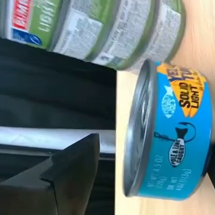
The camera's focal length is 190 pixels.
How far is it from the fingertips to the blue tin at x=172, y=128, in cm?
around 2.5 centimeters
